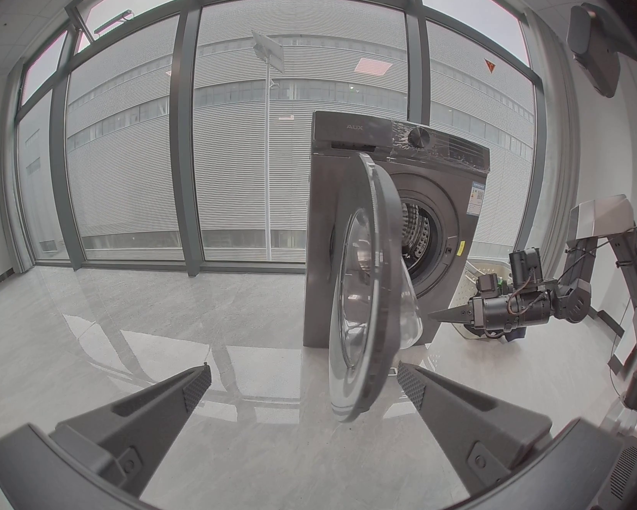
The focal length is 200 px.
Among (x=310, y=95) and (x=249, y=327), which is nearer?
(x=249, y=327)

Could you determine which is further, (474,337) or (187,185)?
(187,185)

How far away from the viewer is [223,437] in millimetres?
403

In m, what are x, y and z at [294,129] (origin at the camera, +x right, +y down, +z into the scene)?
(-0.133, -0.772, 1.117)

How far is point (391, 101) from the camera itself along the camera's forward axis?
1080 millimetres

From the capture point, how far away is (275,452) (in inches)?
15.50

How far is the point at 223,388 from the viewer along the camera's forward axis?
56.0 centimetres

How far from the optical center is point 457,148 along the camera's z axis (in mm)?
505

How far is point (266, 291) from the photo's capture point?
117.0cm

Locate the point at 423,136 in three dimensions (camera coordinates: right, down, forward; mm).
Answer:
(298, -332, 484)

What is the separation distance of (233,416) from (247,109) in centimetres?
153.1

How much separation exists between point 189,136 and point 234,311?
114.7 centimetres

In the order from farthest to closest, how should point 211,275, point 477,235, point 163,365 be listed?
1. point 477,235
2. point 211,275
3. point 163,365

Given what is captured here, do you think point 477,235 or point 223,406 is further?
point 477,235

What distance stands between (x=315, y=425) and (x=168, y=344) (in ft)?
2.294

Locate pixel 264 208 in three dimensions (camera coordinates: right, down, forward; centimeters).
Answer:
(-35.1, -31.5, 128.8)

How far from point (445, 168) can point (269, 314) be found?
37.62 inches

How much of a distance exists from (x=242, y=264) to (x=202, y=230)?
38.9 cm

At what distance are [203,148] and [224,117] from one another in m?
0.245

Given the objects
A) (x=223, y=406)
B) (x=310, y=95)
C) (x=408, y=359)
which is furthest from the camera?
(x=310, y=95)

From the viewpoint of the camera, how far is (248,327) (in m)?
0.864

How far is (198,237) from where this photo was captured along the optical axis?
1287 mm

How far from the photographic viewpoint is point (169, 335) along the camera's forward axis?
0.732 m
